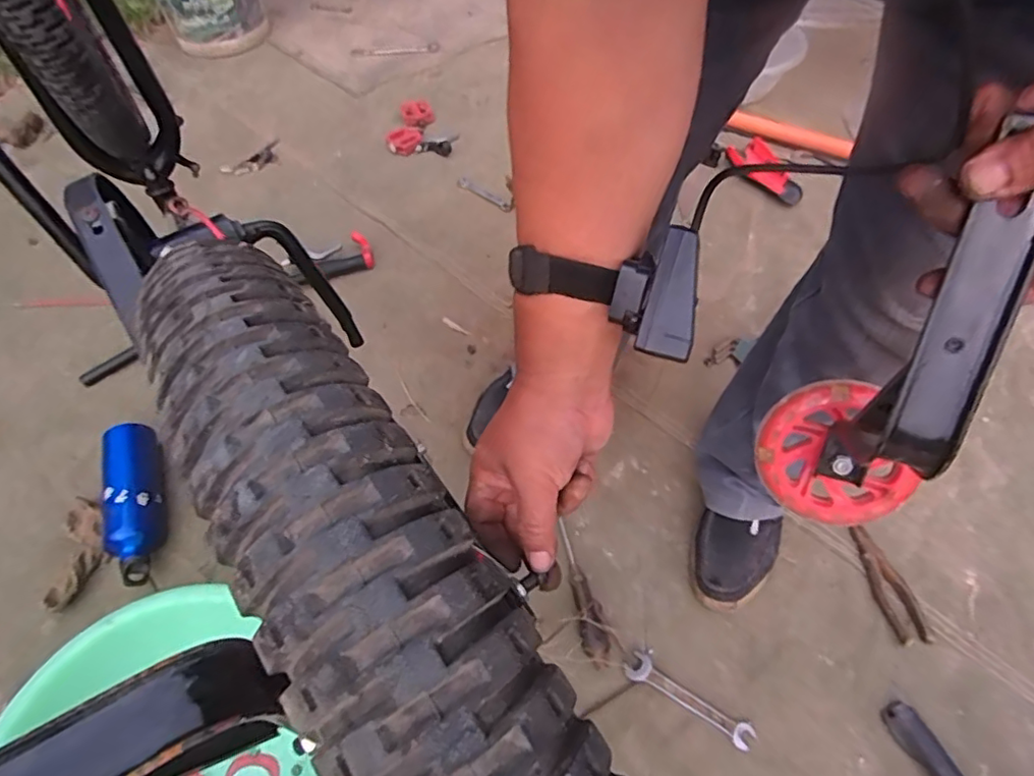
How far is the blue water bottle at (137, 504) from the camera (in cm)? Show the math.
Edge pixels: (129, 422), (138, 585)
True size across the view ≈ 23.3 cm
Apparent size = √((138 − 129)² + (585 − 422)²) = 163 px
Focal length ≈ 600 px
Distance = focal length × true size / apparent size = 600 × 23.3 / 163 = 85.8 cm
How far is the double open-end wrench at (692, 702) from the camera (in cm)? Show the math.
Edge pixels: (627, 656), (754, 740)
True size across the view ≈ 17.8 cm
Apparent size = √((754 − 627)² + (740 − 656)²) = 152 px
Distance = focal length × true size / apparent size = 600 × 17.8 / 152 = 70.3 cm
